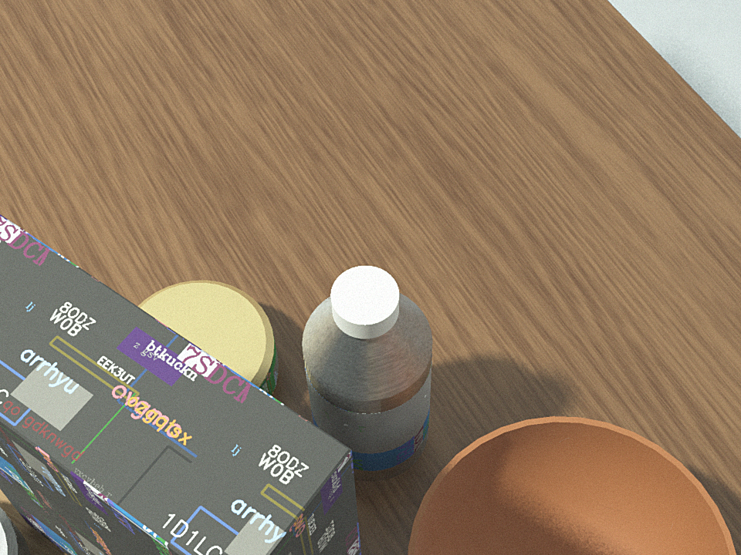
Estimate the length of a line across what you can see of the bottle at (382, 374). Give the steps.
Actual size ≈ 5.9 cm
Edges: (305, 371), (430, 376)
Apparent size = √((430 − 305)² + (376 − 371)²) = 125 px
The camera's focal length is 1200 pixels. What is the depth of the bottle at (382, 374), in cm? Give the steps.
Distance = focal length × actual size / apparent size = 1200 × 5.9 / 125 = 56.6 cm
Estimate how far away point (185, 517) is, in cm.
39.9
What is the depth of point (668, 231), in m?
0.711
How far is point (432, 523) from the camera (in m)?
0.575
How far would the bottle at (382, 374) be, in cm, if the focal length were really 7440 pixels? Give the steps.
Distance = focal length × actual size / apparent size = 7440 × 5.9 / 125 = 351.2 cm
